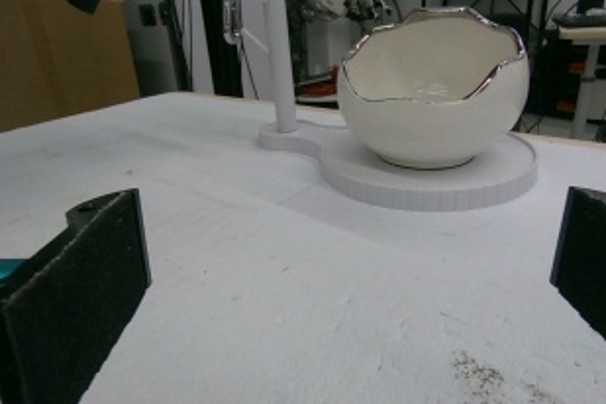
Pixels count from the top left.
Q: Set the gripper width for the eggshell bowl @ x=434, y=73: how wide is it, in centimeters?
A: Probably around 12.2 cm.
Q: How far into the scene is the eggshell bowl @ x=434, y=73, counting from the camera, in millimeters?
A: About 348 mm.
